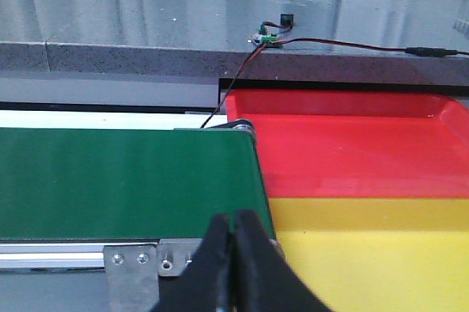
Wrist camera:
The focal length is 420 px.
Say the red tray located at (329, 143) is blown leftward. Does it drift toward the edge or the middle of the image?
[A] the middle
[B] the edge
[A] the middle
If you ran np.fliplr on the photo, which side would the yellow tray located at (410, 269) appear on, right or left?
[A] left
[B] right
[A] left
